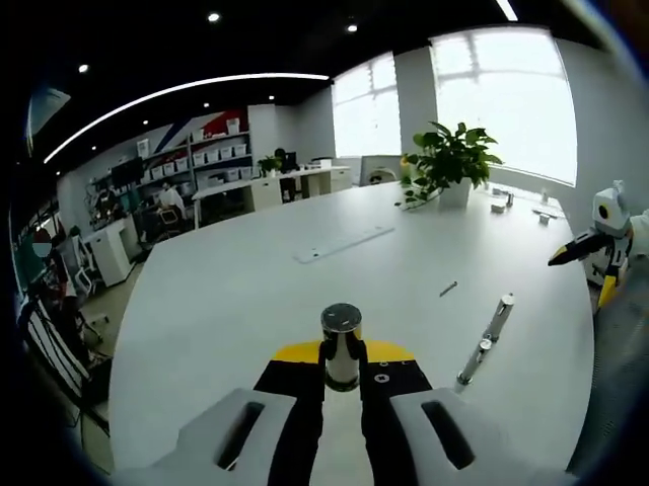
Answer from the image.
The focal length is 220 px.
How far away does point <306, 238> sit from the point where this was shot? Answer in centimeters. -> 57.8 centimeters.
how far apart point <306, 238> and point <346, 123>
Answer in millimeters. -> I get 3856 millimeters.
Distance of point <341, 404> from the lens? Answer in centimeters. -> I'd say 17.3 centimeters.
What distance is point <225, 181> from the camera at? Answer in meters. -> 4.253 meters.
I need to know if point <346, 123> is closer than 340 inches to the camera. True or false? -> true
